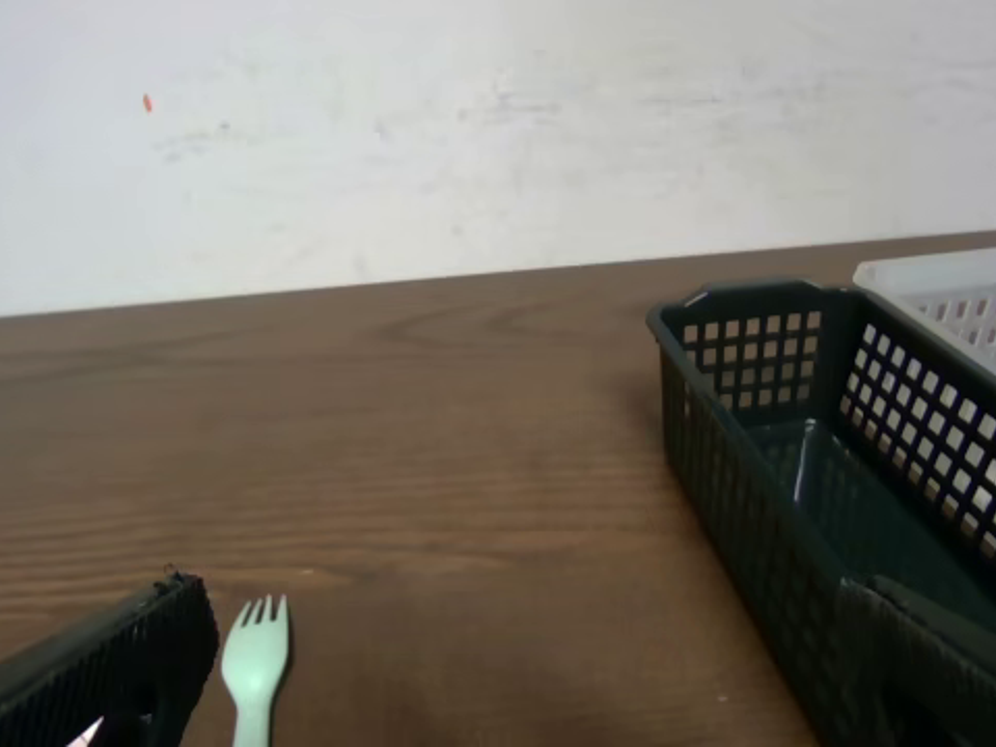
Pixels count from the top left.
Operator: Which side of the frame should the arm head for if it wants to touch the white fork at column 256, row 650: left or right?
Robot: left
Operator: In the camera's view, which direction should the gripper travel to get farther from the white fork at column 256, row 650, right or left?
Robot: right
